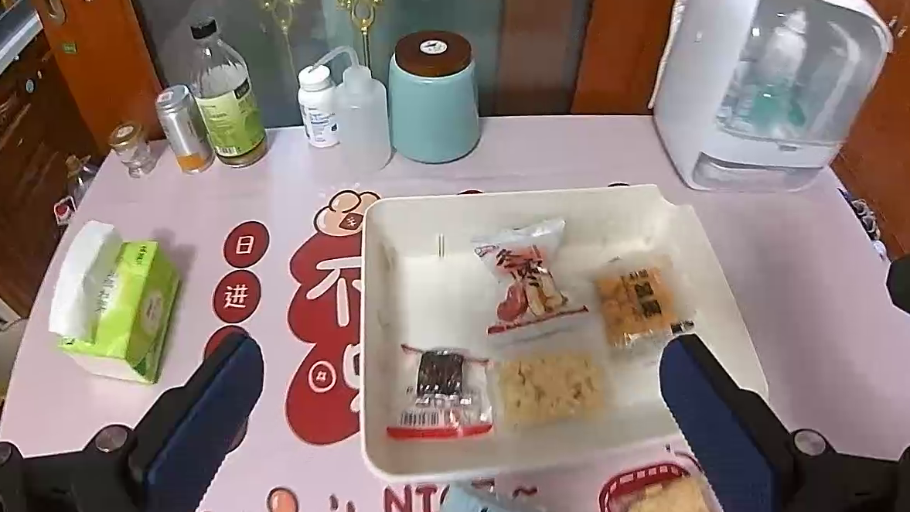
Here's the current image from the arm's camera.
1. To tow the green tissue pack toward the nearer side edge of the picture, do you pull it right?
No
2. Sweeping your eyes across from the right edge, would the green tissue pack be seen after or before the midpoint?
After
3. If the orange cracker packet at 638,303 were shoved to the left across the picture, would it head toward the middle or the edge?
The middle
4. Turning the image 90 degrees clockwise, in which half would the white tray at 693,267 land, bottom or top?
Bottom
